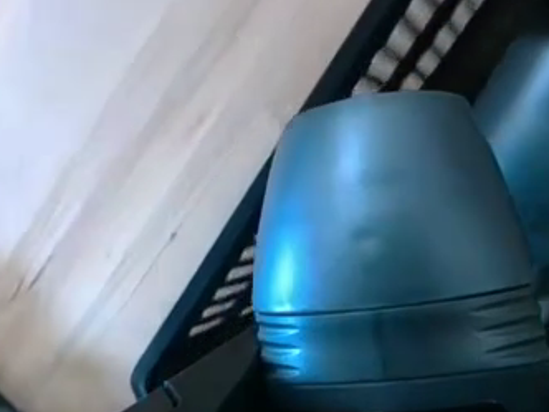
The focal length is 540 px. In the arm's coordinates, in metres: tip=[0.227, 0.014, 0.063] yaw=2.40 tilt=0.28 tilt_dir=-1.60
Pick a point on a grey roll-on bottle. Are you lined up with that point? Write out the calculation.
Grey roll-on bottle: at (399, 311)
Going straight down, the gripper lands at: (398, 352)
Gap right in the picture ~ 0.004 m
Gap up in the picture ~ 0.017 m
Picture right, in the arm's axes = (cos(yaw), sin(yaw)) = (cos(2.40), sin(2.40)) = (-0.737, 0.675)
Picture up, in the arm's axes = (-sin(yaw), cos(yaw)) = (-0.675, -0.737)
Move = gap right * picture right + gap up * picture up = 0.004 * (-0.737, 0.675) + 0.017 * (-0.675, -0.737) = (-0.014, -0.010) m
New position = tip + move = (0.227, 0.014) + (-0.014, -0.010) = (0.213, 0.004) m
Length of the move = sqrt((-0.014)**2 + (-0.010)**2) = 0.017 m
Lined up (within 0.02 m)? 0.017 < 0.02, so yes
